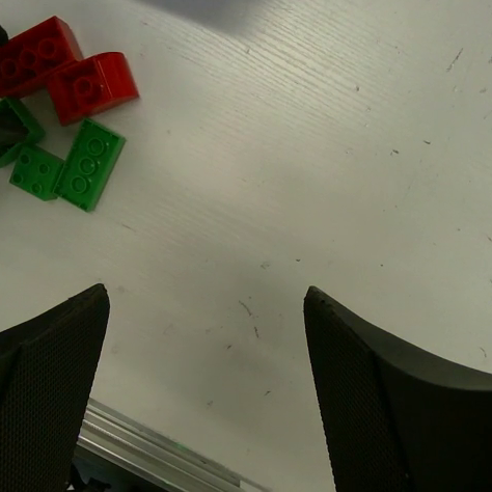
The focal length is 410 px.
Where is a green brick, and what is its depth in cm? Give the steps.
Pixel: (93, 154)
Endpoints: (71, 203), (105, 128)
Size in the image = sqrt((105 - 71)^2 + (203 - 128)^2) = 82 px
Real size: about 6.3 cm
Distance = focal length * real size / size in the image = 410 * 6.3 / 82 = 31.5 cm
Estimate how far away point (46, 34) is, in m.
0.281
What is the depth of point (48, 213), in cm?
32.8
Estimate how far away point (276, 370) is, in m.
0.335
